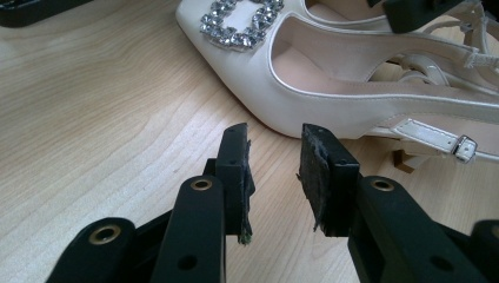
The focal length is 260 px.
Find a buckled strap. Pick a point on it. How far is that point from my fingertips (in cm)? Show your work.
Where the fingertips would meet: at (272, 146), depth: about 11.2 cm
Buckled strap: at (452, 144), depth: about 13.2 cm
Ahead = object depth - fingertip depth = 13.2 - 11.2 = 2.0 cm
Right of the fingertips: about 9.6 cm
Down from the fingertips: about 0.0 cm
Distance = sqrt(ahead^2 + right^2 + down^2) = sqrt(2.0^2 + 9.6^2 + 0.0^2) = 9.8 cm
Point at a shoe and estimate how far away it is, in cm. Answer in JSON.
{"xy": [298, 78], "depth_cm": 19.9}
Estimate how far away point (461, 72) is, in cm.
15.8
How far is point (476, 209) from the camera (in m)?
0.212
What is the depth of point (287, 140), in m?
0.183
